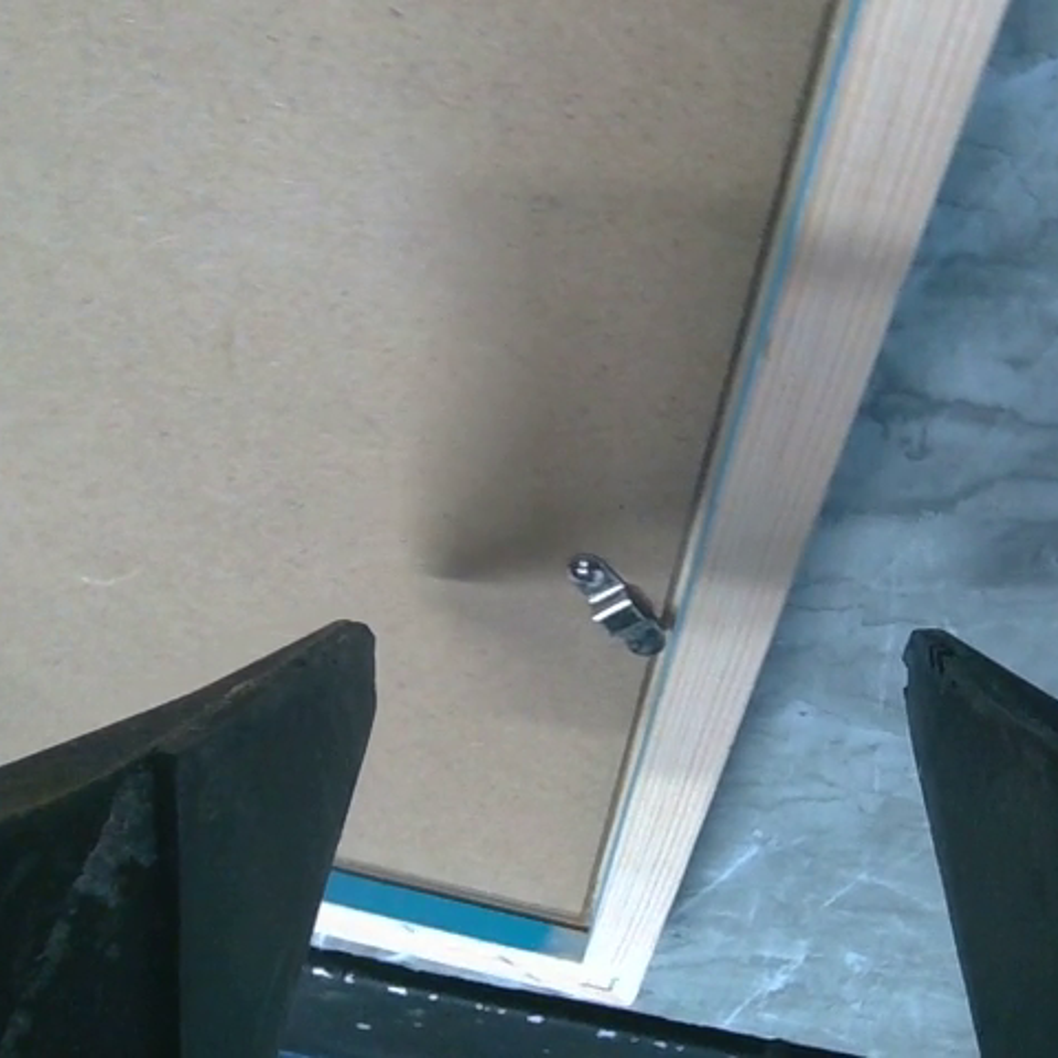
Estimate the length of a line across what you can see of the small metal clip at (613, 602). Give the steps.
Actual size ≈ 2.3 cm
Endpoints: (569, 565), (664, 646)
Size in the image = √((664 − 569)² + (646 − 565)²) = 125 px
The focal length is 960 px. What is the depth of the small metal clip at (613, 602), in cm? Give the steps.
Distance from the camera = focal length × actual size / size in the image = 960 × 2.3 / 125 = 17.7 cm
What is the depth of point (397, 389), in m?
0.146
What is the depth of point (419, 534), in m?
0.162
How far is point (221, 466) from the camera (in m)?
0.158
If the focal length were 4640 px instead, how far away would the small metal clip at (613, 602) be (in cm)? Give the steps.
Distance from the camera = focal length × actual size / size in the image = 4640 × 2.3 / 125 = 85.4 cm
